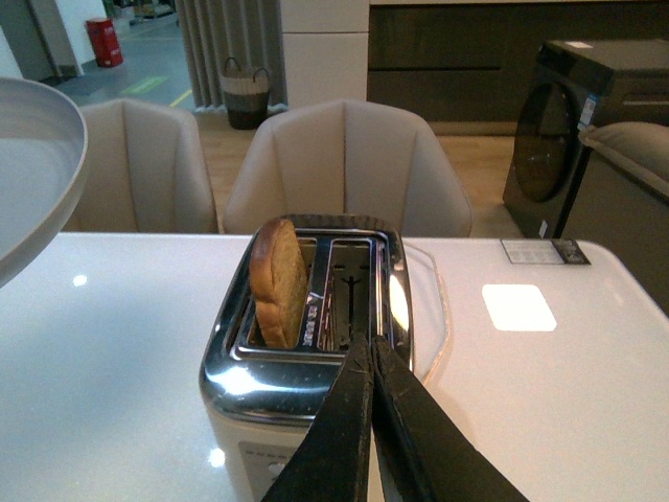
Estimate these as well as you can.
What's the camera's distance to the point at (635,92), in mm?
1467 millimeters

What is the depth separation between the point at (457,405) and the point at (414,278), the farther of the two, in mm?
185 millimeters

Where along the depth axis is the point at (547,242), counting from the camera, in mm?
743 millimeters

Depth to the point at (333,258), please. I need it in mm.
415 millimeters

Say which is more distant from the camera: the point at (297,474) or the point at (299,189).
The point at (299,189)

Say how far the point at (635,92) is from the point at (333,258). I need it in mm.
1610 millimeters

